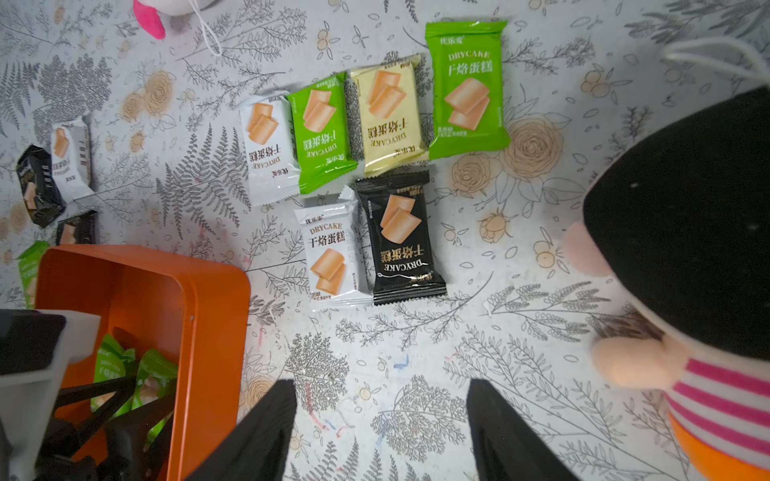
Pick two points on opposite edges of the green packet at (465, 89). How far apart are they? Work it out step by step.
Actual span ≈ 4.4 cm
Edge pixels: (434, 91), (502, 88)
Apparent span = √((502 - 434)² + (91 - 88)²) = 68 px
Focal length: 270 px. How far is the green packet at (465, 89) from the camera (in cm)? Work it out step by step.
Depth = focal length · actual span / apparent span = 270 · 4.4 / 68 = 17.5 cm
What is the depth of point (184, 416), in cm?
19.6
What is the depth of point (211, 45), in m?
0.266
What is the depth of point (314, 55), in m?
0.232
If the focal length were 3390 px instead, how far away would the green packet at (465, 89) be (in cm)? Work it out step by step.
Depth = focal length · actual span / apparent span = 3390 · 4.4 / 68 = 219.4 cm
